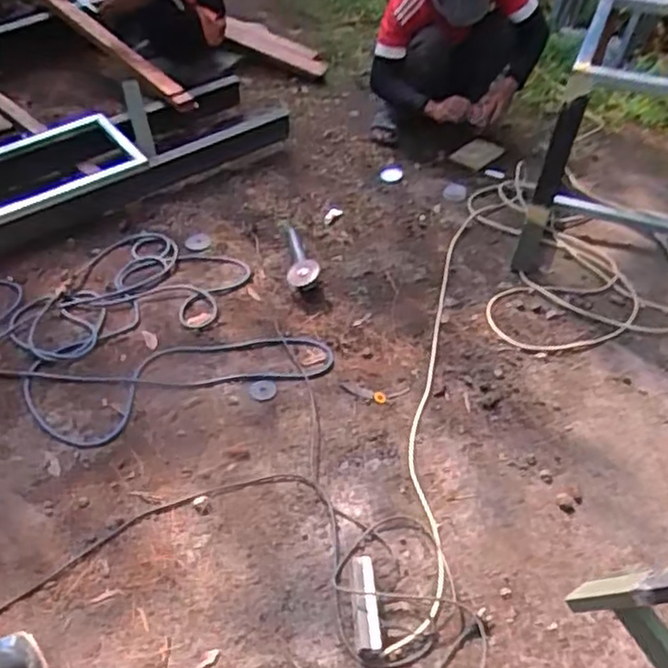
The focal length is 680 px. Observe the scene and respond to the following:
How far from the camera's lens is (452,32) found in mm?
2293

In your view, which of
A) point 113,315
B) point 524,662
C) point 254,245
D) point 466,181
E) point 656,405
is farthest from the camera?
point 466,181

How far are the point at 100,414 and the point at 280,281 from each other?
68.1cm

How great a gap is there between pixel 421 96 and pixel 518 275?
81.2 cm

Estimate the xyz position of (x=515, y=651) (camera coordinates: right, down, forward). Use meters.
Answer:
(0.355, 0.625, 1.336)

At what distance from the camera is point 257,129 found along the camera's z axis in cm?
252.1

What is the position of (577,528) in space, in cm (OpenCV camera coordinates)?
(53.2, 43.1, 152.9)

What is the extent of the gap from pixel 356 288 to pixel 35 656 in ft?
4.821

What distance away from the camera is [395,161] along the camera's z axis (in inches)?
100.59

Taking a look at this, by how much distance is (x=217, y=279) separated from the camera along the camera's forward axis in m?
2.069

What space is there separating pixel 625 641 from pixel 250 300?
127.1 cm

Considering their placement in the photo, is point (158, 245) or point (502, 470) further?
point (158, 245)

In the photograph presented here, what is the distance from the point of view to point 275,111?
259.8cm

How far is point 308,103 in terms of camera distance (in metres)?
2.825

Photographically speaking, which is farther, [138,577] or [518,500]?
[518,500]

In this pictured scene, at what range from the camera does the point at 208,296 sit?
2.015 m

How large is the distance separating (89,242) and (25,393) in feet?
2.157

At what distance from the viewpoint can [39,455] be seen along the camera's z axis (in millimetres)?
1606

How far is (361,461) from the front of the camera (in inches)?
64.06

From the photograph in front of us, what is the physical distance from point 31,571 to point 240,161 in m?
1.613

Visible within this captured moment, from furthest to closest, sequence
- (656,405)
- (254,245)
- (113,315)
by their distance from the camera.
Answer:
(254,245) > (113,315) > (656,405)

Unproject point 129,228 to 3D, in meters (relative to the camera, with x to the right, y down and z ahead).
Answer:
(-0.701, -0.359, 2.304)

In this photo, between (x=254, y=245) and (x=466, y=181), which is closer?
(x=254, y=245)
